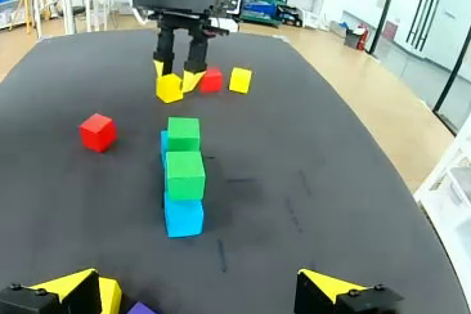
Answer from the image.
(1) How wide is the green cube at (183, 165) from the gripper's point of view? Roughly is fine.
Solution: approximately 30 mm
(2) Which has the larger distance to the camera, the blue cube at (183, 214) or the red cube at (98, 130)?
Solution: the red cube
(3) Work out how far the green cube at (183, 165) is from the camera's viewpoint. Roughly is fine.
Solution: approximately 219 mm
